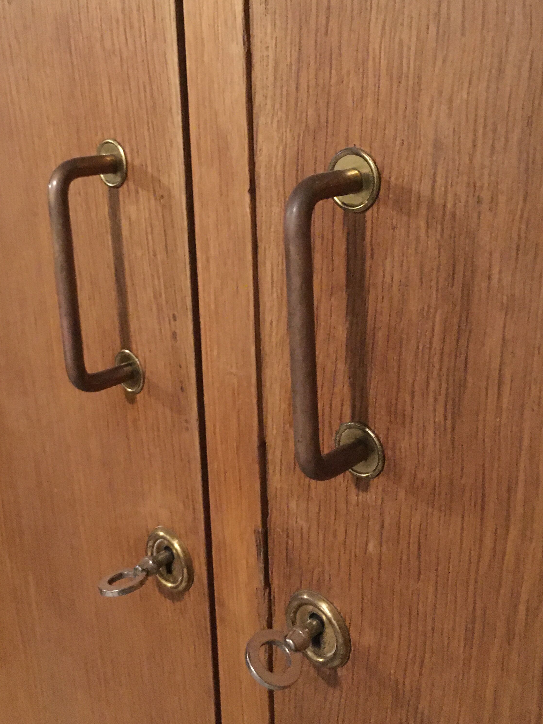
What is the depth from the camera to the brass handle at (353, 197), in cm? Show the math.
Opposite edges: (334, 156), (339, 474)
Real span parallel to the image plane: about 10.7 cm
Span in pixels = sqrt((339 - 334)^2 + (474 - 156)^2) = 318 px
Focal length: about 820 px
Depth = focal length * real span / span in pixels = 820 * 10.7 / 318 = 27.6 cm
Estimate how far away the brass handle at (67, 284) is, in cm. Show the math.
Opposite edges: (106, 139), (128, 391)
Real span parallel to the image plane: about 11.3 cm
Span in pixels = sqrt((128 - 106)^2 + (391 - 139)^2) = 253 px
Depth = focal length * real span / span in pixels = 820 * 11.3 / 253 = 36.6 cm
